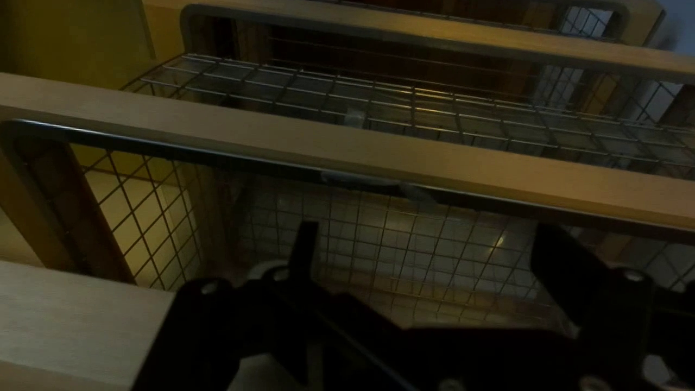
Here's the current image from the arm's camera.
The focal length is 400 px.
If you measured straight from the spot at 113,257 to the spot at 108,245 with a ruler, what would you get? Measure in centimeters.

1.4cm

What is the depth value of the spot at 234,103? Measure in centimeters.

30.2cm

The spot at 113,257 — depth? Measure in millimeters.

354mm

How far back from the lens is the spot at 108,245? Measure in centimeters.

34.6cm

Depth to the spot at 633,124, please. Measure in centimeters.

32.6cm

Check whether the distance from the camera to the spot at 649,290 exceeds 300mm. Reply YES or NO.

NO

